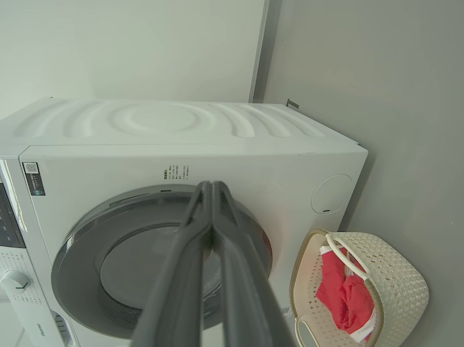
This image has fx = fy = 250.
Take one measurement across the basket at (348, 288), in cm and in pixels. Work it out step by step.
Actual span ≈ 27.8 cm
Edge pixels: (290, 288), (427, 288)
Apparent span = 427 − 290 = 137 px
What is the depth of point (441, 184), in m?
0.42
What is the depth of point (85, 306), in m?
0.52
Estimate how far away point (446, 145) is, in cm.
41.9
